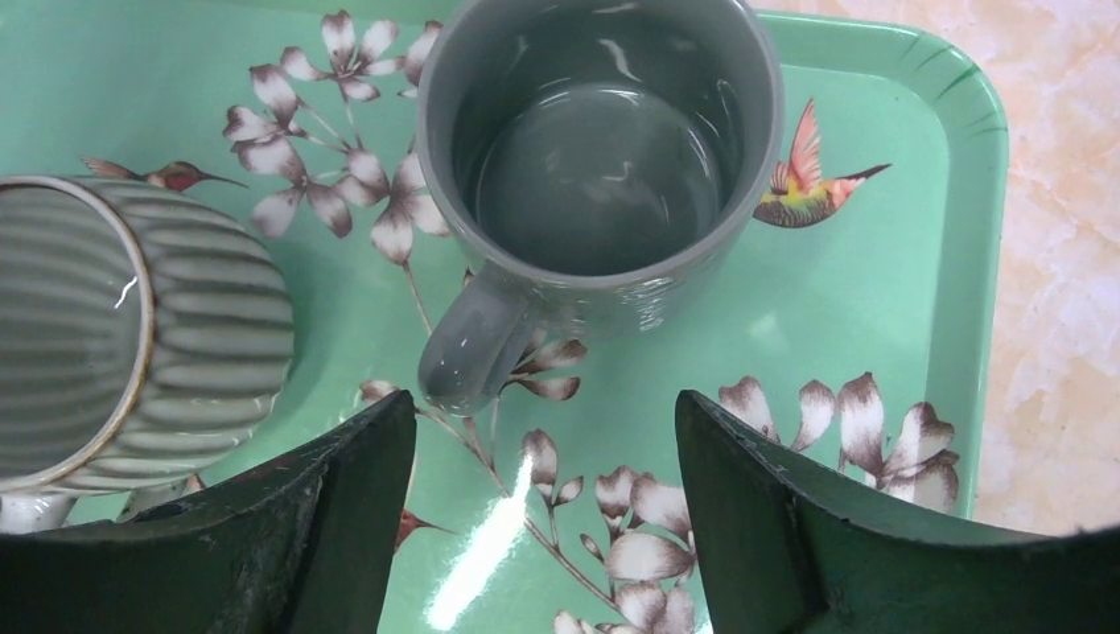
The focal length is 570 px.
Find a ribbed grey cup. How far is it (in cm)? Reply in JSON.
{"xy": [149, 330], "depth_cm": 15.0}
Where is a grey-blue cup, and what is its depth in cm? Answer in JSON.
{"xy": [600, 126], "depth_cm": 20.5}
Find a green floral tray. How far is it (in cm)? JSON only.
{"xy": [834, 336], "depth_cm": 21.2}
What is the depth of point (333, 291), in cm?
22.8
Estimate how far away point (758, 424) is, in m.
0.211
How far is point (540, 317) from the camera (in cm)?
16.7
